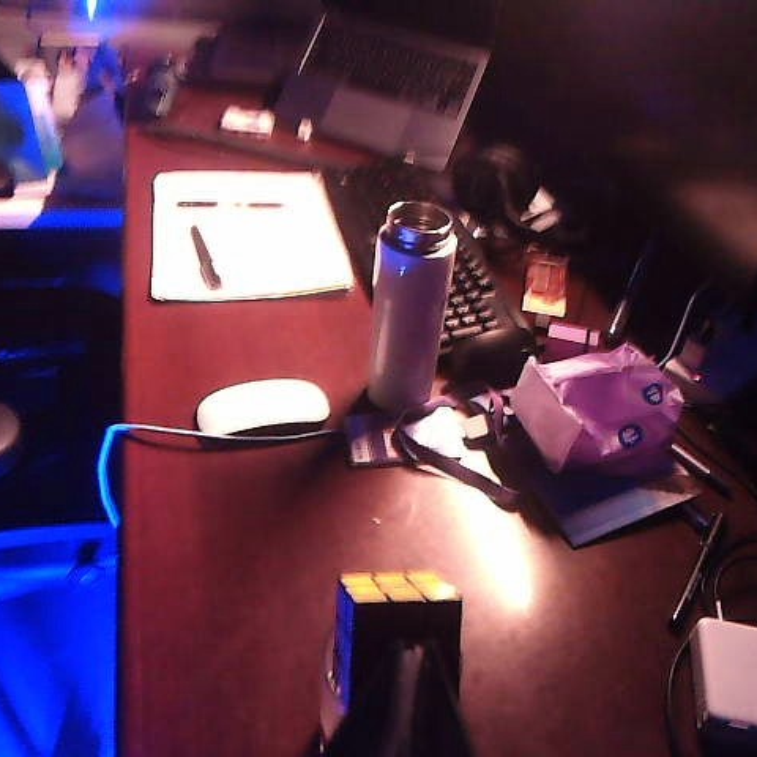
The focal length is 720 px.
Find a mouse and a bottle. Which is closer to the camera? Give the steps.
Mouse: pixel (268, 406), depth: about 65.7 cm
Bottle: pixel (415, 245), depth: about 58.7 cm
Depths: 58.7 < 65.7
Answer: bottle
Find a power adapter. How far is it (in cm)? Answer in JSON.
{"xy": [756, 697], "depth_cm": 48.7}
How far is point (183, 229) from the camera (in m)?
0.89
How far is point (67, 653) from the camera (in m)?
1.10
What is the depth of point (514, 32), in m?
1.07
